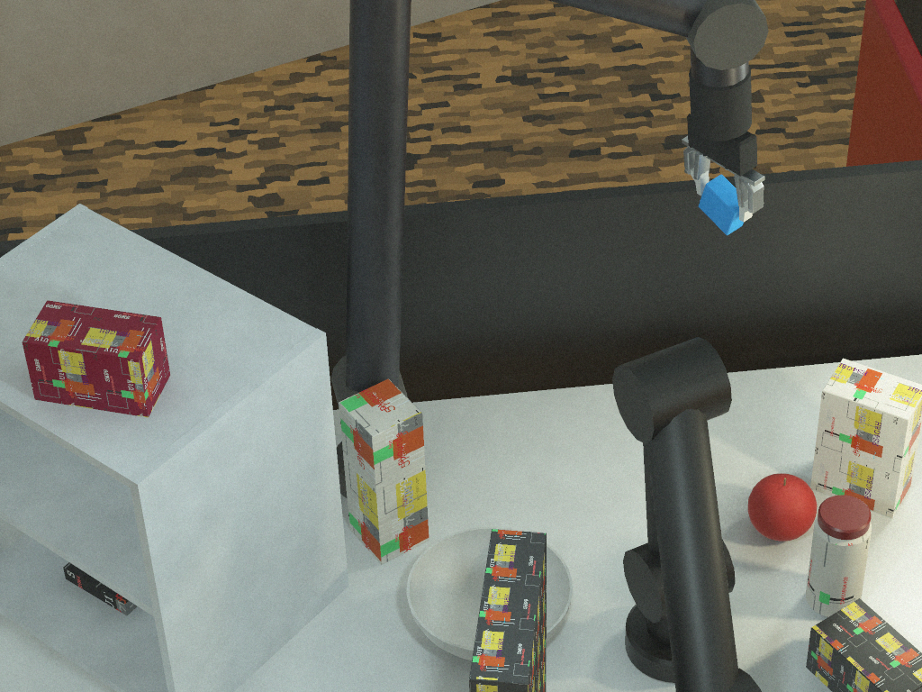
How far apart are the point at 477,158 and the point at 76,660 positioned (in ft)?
7.628

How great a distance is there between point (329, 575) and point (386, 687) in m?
0.146

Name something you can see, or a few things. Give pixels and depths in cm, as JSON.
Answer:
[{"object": "jar", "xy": [838, 554], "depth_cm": 225.1}]

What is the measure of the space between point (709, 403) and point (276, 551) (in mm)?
495

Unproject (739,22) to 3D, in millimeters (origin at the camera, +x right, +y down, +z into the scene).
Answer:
(284, -328, 2140)

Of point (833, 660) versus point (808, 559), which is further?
point (808, 559)

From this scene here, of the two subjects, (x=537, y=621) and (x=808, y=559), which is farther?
(x=808, y=559)

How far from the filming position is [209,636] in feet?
7.165

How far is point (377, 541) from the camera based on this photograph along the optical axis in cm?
238.0

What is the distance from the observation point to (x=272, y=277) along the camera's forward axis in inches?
99.44

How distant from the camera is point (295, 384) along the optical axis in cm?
212.0

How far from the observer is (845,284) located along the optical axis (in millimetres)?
2635

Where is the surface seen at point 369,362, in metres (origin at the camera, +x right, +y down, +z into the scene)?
(-0.102, 0.019, 2.346)

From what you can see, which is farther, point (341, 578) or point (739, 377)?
point (739, 377)

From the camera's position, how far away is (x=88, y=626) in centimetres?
232.9

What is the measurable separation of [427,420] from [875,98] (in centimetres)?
126.8

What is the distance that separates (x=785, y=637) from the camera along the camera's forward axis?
230.7 centimetres

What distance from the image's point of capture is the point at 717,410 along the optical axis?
81.65 inches
